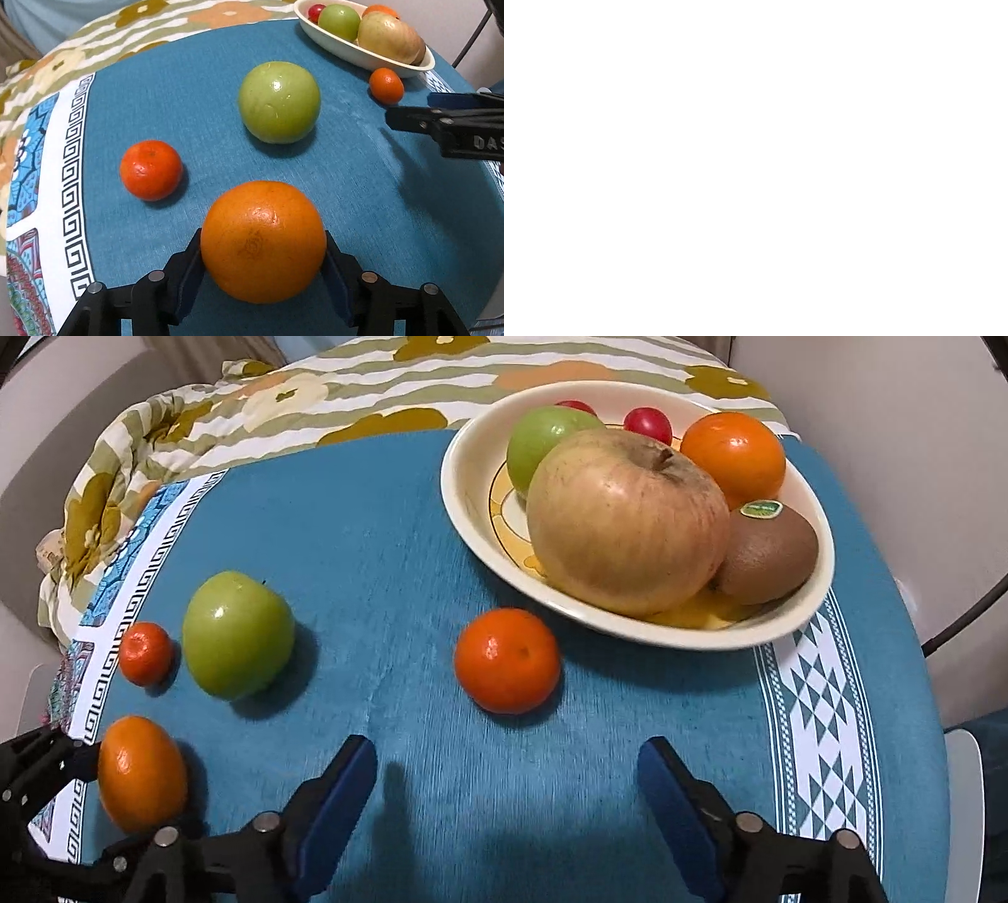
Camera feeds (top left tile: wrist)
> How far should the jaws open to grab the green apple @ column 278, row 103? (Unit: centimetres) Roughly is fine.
5 centimetres
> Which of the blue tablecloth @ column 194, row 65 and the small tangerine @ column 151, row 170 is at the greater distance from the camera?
the blue tablecloth
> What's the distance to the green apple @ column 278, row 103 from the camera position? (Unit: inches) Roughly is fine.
5 inches
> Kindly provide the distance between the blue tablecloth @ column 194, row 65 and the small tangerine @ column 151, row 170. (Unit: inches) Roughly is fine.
6 inches
